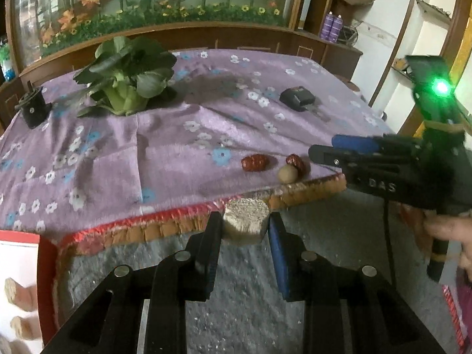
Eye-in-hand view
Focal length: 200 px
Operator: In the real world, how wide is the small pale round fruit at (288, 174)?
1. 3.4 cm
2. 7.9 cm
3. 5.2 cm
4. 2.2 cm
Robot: 4
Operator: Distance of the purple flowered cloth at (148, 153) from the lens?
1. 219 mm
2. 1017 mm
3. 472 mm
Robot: 1
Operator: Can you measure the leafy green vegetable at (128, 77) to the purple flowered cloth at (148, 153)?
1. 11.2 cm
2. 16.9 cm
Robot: 1
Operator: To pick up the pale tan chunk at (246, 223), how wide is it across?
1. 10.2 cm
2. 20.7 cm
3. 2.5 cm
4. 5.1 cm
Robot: 3
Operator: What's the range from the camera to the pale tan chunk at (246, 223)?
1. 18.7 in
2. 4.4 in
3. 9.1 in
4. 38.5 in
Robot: 2
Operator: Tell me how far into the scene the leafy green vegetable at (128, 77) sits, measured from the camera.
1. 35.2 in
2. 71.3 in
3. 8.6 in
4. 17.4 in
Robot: 3
